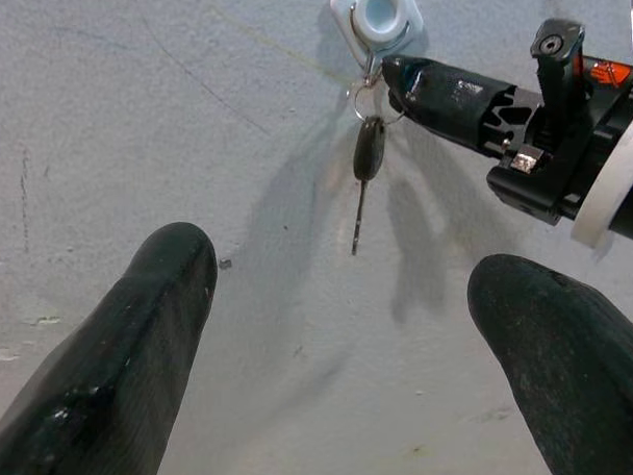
The Euclidean distance from the hook seen at column 377, row 16 to the surface at column 466, row 449 measures 0.35m.
Between the surface at column 259, row 70 and the surface at column 131, row 215, the distance is 0.11m.
The estimated depth of the hook seen at column 377, row 16 from the camera is 0.23m.
